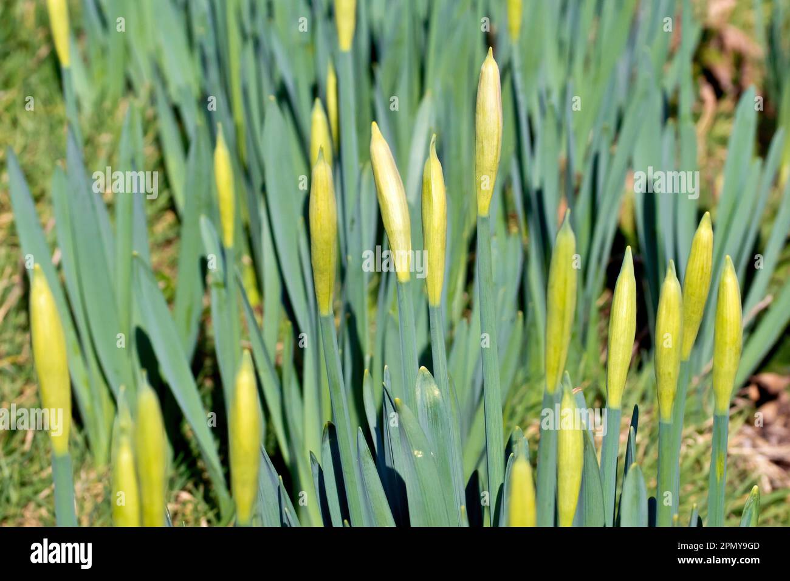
I need to know which of the green stem located at (491, 371) and the pale yellow bud sheath located at (50, 357) is farther from the camera. Tell me briefly. The green stem is further.
What's the straight distance from the green flower stalk located at (487, 270) over to the green stem located at (491, 371)? Tell me briefly. Approximately 36 millimeters.
how far the spot at (59, 450) from the pale yellow bud sheath located at (50, 357)
Tell me briefly. Roughly 38 millimeters.
How far from the camera would you say the spot at (318, 213) is? Tell me briefly. The camera is 363 millimeters from the spot at (318, 213).
